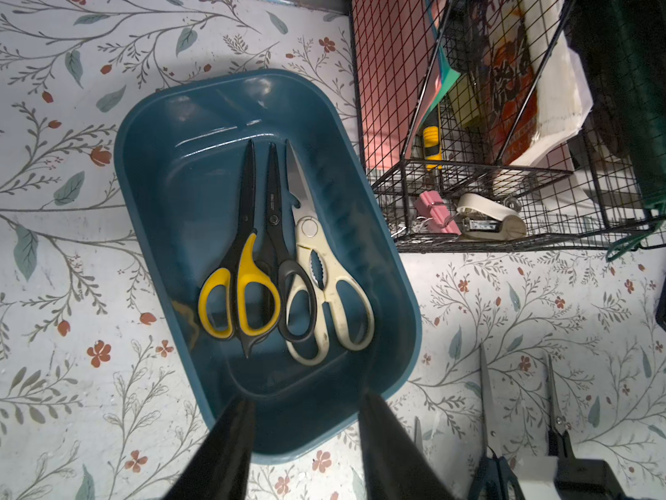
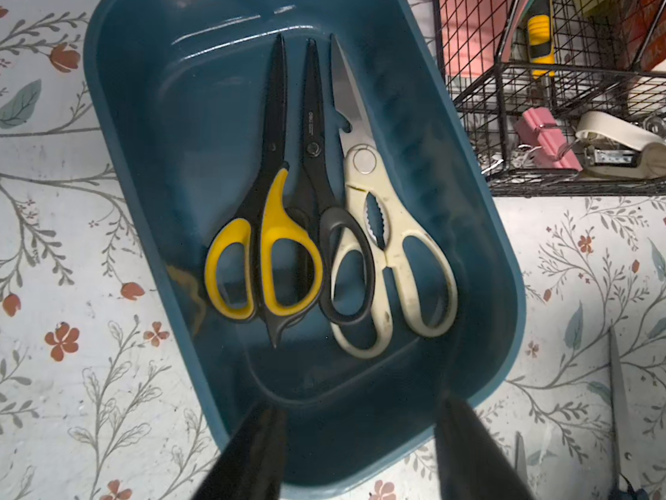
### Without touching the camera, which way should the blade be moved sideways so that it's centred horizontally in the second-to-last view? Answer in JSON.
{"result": "left"}

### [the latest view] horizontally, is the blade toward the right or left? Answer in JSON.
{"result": "right"}

